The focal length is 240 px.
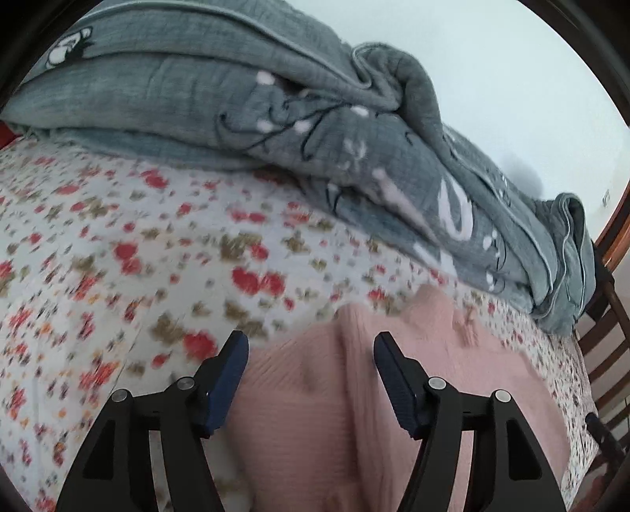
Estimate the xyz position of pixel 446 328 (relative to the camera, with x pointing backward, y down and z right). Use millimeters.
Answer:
(-193, 50, 123)

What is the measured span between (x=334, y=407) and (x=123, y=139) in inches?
12.74

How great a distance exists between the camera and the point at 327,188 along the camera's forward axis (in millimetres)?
264

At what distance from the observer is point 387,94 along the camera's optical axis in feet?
0.738

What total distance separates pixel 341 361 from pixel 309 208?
0.190 m

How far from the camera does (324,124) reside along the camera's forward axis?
0.654 feet

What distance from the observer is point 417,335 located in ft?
0.578

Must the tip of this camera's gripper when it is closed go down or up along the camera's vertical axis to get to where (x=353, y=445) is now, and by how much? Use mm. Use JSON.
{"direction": "down", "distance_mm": 42}

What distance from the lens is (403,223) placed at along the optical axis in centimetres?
27.9

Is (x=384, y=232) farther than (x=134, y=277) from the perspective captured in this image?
Yes

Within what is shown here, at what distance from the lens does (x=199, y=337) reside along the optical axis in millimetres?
120

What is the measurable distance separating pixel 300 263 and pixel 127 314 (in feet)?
0.457

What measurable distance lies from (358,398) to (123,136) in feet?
1.082

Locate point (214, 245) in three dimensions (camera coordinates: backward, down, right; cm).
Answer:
(-17.5, -2.1, -7.4)

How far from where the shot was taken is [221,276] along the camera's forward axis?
158 millimetres

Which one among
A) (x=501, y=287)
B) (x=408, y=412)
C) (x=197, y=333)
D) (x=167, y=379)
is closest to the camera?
(x=408, y=412)

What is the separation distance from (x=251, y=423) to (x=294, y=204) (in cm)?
22.3

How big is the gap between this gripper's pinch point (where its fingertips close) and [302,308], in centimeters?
4.4

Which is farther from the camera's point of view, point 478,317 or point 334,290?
point 478,317

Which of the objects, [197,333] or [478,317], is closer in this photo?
[197,333]

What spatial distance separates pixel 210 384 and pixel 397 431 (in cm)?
8.6

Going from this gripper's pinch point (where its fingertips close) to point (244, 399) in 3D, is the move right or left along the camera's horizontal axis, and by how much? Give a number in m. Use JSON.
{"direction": "left", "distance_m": 0.030}

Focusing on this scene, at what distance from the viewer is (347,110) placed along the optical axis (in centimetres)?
19.9

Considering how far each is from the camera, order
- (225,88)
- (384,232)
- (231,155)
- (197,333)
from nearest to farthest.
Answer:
(197,333), (225,88), (231,155), (384,232)

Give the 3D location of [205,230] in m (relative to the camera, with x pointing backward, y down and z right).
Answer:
(-0.181, -0.034, -0.085)

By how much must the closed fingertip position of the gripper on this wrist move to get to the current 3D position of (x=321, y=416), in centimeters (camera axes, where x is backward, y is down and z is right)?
(3.6, 2.9, 0.5)

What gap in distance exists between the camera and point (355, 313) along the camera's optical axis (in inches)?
5.53
